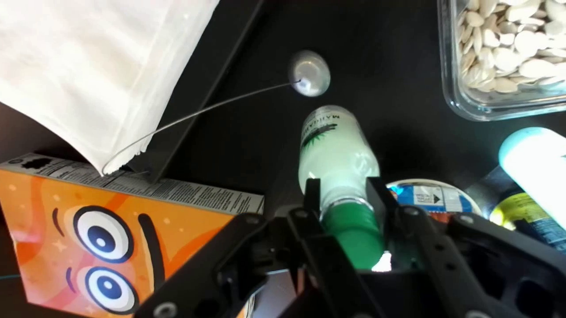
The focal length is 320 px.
| the green cap range from camera | 13.1 cm |
| the shiny dome camera range | 27.3 cm |
